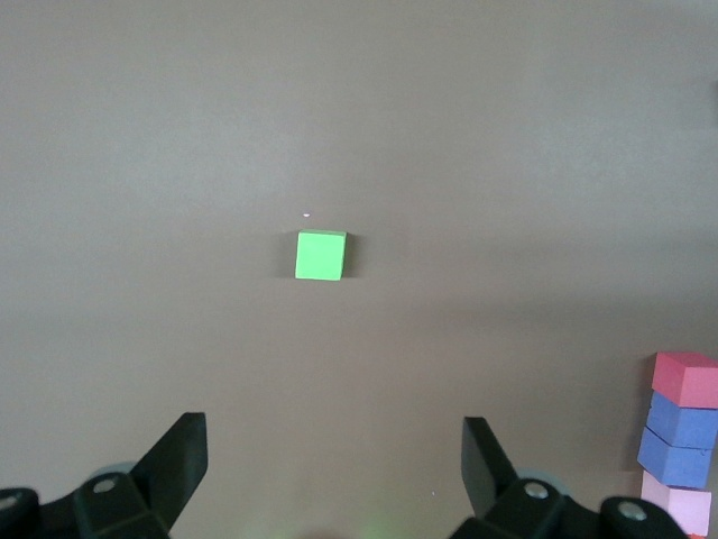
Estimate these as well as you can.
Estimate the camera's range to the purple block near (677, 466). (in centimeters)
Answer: About 62.1 cm.
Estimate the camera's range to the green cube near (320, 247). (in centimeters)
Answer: About 56.8 cm.
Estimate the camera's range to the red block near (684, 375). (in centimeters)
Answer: About 59.0 cm.
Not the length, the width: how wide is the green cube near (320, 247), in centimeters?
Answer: About 6.0 cm.
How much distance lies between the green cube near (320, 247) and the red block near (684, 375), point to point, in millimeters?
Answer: About 527 mm.
